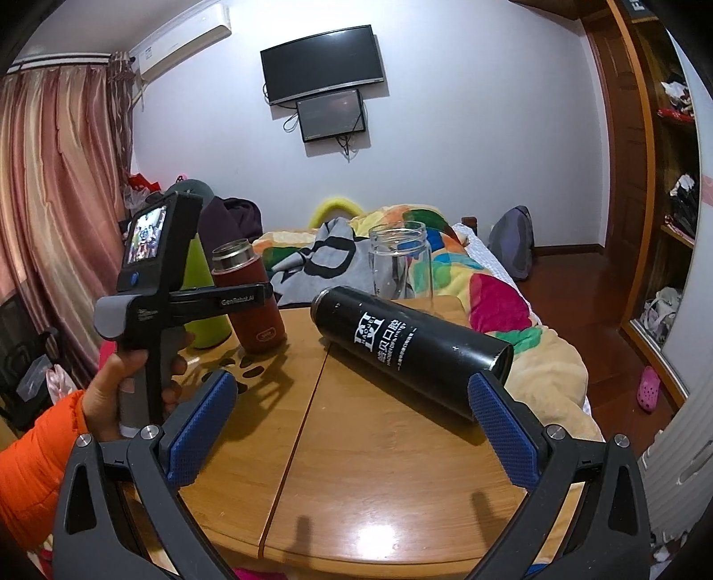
(1) Is the spot at pixel [169, 263] out past 0.41m from the camera? True or false?
Solution: false
(2) Please compute the straight-line distance between the spot at pixel [438, 204] and the spot at pixel [513, 302]. Give it in m.
Solution: 1.41m
(3) If I'm looking through this camera, how far away is the spot at pixel [333, 68]? Give it in m.
Solution: 1.28m
(4) How far is the spot at pixel [438, 204] from me, looking through this camera? Give it in m.
Solution: 1.72m
(5) How far away does the spot at pixel [513, 302] sit from the point where this was shot? Give it in m.
Solution: 0.49m
